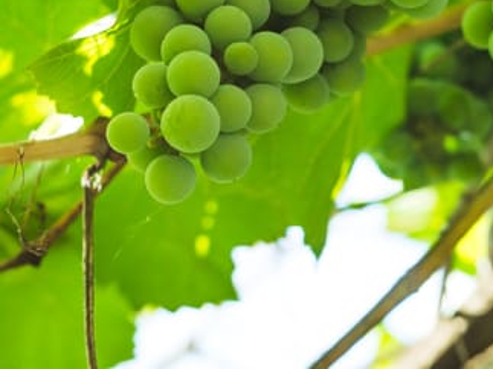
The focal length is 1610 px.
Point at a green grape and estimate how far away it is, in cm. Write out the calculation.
Position in the image: (190, 124)
Opposite edges: (162, 115), (219, 133)
Size in pixels = sqrt((219 - 162)**2 + (133 - 115)**2) = 60 px
Actual size ~ 1.6 cm
Distance = focal length * actual size / size in pixels = 1610 * 1.6 / 60 = 42.9 cm
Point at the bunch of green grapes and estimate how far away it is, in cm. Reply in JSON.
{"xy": [266, 9], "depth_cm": 46.1}
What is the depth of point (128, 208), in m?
0.557
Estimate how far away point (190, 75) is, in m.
0.429
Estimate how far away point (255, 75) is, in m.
0.451
